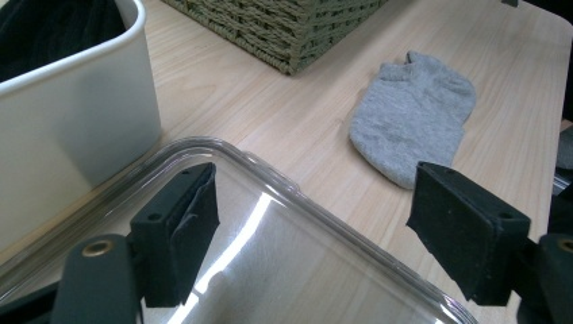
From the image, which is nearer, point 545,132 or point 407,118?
point 407,118

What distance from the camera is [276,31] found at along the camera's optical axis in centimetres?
21.2

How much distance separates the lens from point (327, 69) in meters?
0.24

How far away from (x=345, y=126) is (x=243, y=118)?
72 mm

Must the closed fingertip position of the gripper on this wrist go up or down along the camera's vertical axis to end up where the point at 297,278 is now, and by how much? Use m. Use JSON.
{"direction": "down", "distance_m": 0.050}

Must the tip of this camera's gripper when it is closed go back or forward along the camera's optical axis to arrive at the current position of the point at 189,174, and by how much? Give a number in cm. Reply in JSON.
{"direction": "back", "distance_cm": 2.4}

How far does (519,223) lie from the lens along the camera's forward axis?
6.5cm

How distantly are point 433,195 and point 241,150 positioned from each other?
12.2cm

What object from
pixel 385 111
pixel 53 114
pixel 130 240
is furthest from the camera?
pixel 385 111

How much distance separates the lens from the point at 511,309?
14.7 centimetres

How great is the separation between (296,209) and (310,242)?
0.02m

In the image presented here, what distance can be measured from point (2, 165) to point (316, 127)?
16.1cm

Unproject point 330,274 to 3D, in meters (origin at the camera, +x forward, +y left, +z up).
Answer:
(0.148, -0.022, -0.057)

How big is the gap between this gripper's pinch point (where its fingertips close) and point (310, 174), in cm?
6.9

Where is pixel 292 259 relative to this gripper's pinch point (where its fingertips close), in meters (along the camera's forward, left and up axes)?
(0.035, 0.007, -0.042)

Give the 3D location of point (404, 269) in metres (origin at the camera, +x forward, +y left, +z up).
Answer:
(0.154, -0.062, -0.057)

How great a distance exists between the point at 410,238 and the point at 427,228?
8.4cm

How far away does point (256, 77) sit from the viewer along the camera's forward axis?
22.5cm

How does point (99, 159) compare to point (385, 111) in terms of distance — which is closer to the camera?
point (99, 159)

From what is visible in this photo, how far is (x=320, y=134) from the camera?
203 millimetres

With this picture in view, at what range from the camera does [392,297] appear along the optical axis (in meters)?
0.14

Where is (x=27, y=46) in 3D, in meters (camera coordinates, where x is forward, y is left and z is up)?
(0.116, 0.103, 0.046)

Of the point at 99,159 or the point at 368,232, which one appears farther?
the point at 368,232

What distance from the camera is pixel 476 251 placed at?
0.235 ft

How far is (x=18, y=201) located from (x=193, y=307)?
0.275 ft

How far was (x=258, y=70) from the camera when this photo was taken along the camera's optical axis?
230mm

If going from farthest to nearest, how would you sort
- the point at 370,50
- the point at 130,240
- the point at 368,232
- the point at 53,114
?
1. the point at 370,50
2. the point at 368,232
3. the point at 53,114
4. the point at 130,240
